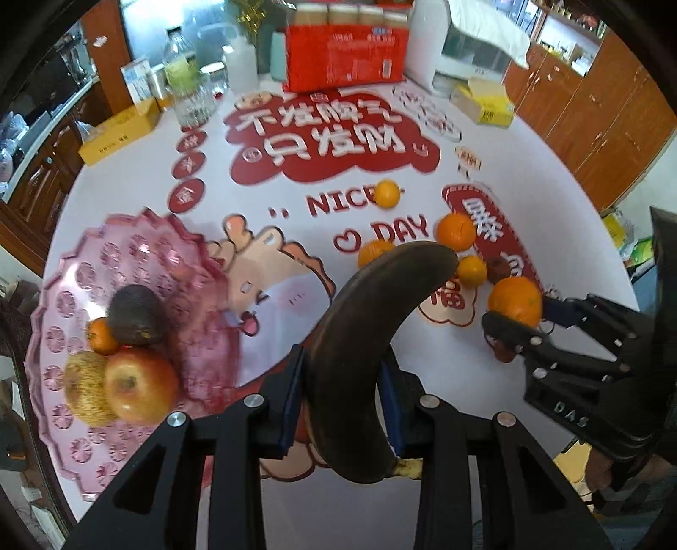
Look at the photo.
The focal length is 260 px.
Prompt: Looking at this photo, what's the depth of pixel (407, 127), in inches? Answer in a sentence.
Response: The camera is separated from pixel (407, 127) by 14.8 inches.

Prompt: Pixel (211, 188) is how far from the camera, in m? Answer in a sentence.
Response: The distance from the camera to pixel (211, 188) is 0.287 meters.

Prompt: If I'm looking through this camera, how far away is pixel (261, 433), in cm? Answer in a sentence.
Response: In this image, the depth of pixel (261, 433) is roughly 6.8 centimeters.

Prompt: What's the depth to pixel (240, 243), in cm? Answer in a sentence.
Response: Pixel (240, 243) sits 25.8 centimeters from the camera.

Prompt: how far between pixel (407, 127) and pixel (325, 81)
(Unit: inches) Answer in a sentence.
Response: From pixel (407, 127) to pixel (325, 81) it is 7.5 inches.

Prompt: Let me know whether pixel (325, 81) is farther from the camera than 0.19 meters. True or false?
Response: true

